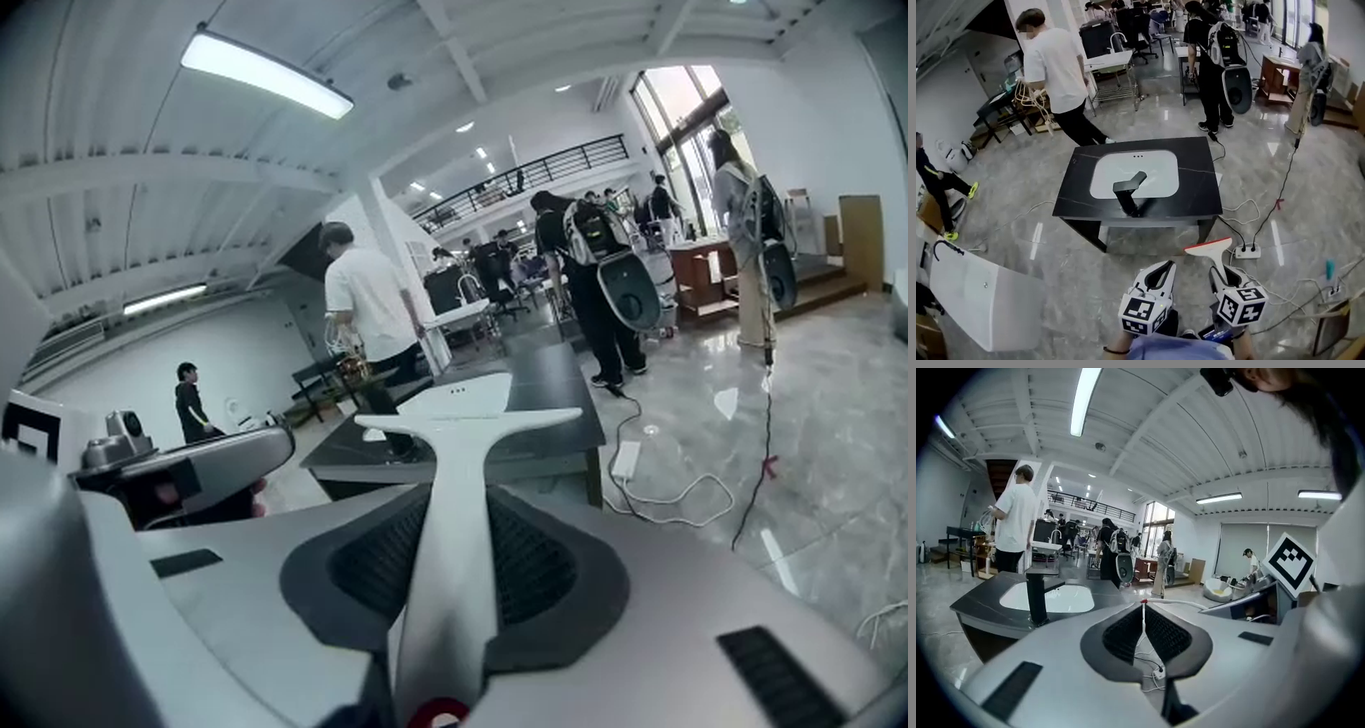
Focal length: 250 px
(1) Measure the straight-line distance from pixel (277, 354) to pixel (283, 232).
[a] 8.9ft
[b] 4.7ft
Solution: [a] 8.9ft
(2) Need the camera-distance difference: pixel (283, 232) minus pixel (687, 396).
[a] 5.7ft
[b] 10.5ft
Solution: [a] 5.7ft
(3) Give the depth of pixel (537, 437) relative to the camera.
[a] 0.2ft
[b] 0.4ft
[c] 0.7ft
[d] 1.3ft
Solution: [d] 1.3ft
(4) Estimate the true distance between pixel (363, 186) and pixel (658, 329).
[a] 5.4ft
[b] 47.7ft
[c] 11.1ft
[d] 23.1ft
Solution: [c] 11.1ft
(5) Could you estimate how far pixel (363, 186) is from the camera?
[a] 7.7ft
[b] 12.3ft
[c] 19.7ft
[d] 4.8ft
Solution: [a] 7.7ft
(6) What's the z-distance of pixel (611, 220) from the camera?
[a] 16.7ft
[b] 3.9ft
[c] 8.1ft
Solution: [b] 3.9ft
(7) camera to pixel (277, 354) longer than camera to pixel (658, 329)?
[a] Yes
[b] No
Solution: [a] Yes
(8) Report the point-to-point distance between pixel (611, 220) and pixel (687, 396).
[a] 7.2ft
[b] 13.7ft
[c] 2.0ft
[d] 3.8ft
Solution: [d] 3.8ft
